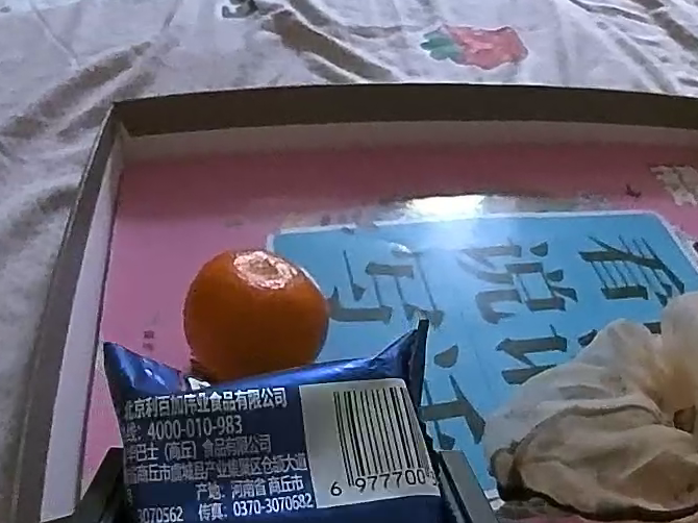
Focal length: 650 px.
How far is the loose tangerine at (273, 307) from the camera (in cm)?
17.8
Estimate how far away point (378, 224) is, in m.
0.237
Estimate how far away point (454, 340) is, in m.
0.197
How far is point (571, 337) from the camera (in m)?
0.197
